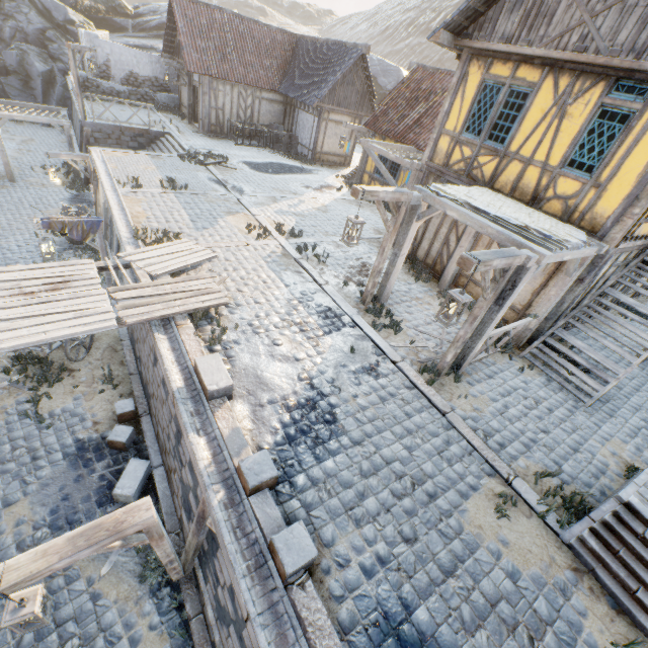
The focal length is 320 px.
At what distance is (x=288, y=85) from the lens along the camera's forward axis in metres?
19.7

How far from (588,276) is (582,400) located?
9.44 ft

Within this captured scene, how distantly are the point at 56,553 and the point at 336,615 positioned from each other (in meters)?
3.07

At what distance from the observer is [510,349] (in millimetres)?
8273

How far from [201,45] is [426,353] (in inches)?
835

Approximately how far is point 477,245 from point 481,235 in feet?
1.00

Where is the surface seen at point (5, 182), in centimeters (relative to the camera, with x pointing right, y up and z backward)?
(-1592, 706, -1620)

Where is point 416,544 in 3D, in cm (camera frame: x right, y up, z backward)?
(123, -293, -431)

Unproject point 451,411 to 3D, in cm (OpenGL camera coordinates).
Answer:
(245, -169, -626)

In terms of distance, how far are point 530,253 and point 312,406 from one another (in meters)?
4.54

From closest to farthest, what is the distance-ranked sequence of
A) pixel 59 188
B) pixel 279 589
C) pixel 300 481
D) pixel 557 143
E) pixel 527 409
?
pixel 279 589, pixel 300 481, pixel 527 409, pixel 557 143, pixel 59 188

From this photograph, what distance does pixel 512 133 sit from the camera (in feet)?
27.0

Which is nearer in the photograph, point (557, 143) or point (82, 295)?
point (82, 295)

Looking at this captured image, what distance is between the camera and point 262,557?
3762 mm

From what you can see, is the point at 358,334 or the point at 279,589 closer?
the point at 279,589

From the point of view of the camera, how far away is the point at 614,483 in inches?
231

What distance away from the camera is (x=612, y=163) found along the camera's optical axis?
6852 mm

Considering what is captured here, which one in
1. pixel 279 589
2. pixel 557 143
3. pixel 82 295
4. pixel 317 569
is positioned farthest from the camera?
pixel 557 143

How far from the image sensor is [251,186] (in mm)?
14094

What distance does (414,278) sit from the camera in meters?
10.5

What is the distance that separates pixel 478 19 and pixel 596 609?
12103mm

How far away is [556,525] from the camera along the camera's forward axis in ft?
16.1

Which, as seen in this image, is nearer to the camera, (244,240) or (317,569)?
(317,569)
